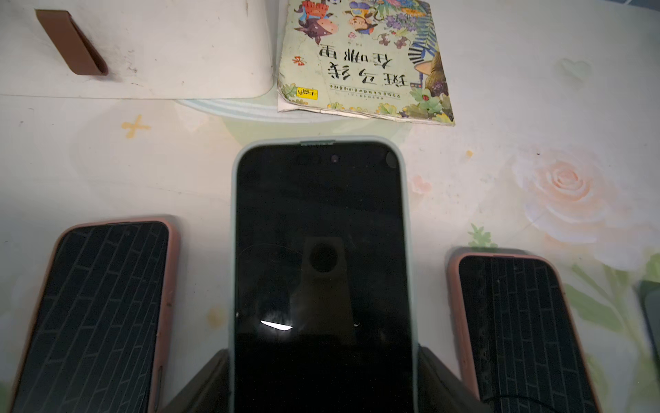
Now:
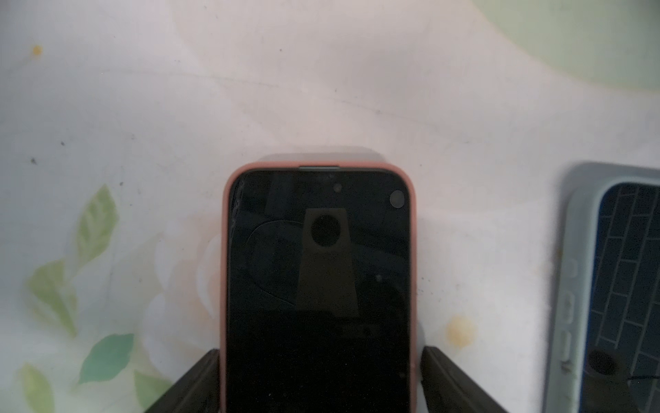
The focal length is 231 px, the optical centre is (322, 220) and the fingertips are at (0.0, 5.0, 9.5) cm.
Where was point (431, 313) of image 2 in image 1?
[195, 306]
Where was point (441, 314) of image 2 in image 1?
[203, 306]
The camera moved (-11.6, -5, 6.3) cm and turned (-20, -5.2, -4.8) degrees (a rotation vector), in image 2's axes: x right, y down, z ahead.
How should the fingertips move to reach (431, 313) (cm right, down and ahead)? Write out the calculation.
Match in image 1: (195, 306)
Lens distortion: small
With the camera's turn undone = (195, 306) rotated by (20, 5.2, 4.8) degrees = (224, 211)
Disparity in x = 224 - 431 = -207 px
Pixels from centre = 224 - 322 = -98 px
Depth = (focal length · move right - pixels from centre · move ahead) / disparity = (231 · (-11.6) - (-98) · 6.3) / (-207) = (-2679.6 - (-617.4)) / (-207) = -2062.2 / (-207) = 10.0 cm
Right of the camera ≈ 4.7 cm
Down from the camera ≈ 3.7 cm
From the fingertips = (right, down, depth) - fingertips = (4.7, 3.7, 10.0) - (0.0, 5.0, 9.5) = (4.7, -1.3, 0.5) cm
Is that point where the fingertips would close? maybe
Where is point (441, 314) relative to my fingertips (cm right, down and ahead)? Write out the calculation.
Match in image 1: (203, 306)
Lens distortion: small
With the camera's turn undone = (203, 306) rotated by (20, 5.2, 4.8) degrees = (231, 212)
Disparity in x = 231 - 441 = -210 px
Pixels from centre = 231 - 322 = -91 px
Depth = (focal length · move right - pixels from centre · move ahead) / disparity = (231 · (-11.6) - (-91) · 6.3) / (-210) = (-2679.6 - (-573.3)) / (-210) = -2106.3 / (-210) = 10.0 cm
Right of the camera ≈ 5.2 cm
Down from the camera ≈ 3.8 cm
From the fingertips = (right, down, depth) - fingertips = (5.2, 3.8, 10.0) - (0.0, 5.0, 9.5) = (5.2, -1.2, 0.5) cm
Is that point where the fingertips would close? no
